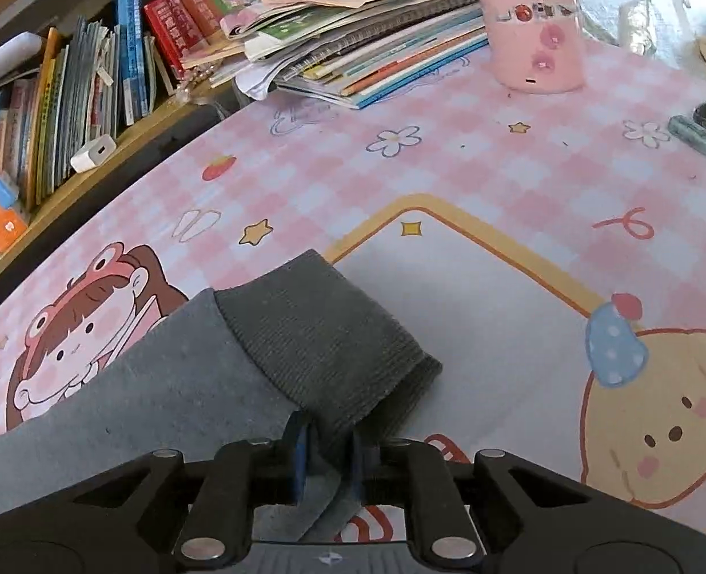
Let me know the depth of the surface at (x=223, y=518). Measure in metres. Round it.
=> approximately 0.06 m
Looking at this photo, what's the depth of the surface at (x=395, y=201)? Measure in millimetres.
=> approximately 260 mm
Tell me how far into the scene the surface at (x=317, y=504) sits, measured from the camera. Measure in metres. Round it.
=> approximately 0.12 m
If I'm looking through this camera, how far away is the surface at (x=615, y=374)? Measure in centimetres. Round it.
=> approximately 15 cm
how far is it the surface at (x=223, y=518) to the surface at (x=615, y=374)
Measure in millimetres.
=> approximately 156 mm
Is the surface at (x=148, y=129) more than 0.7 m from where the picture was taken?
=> no
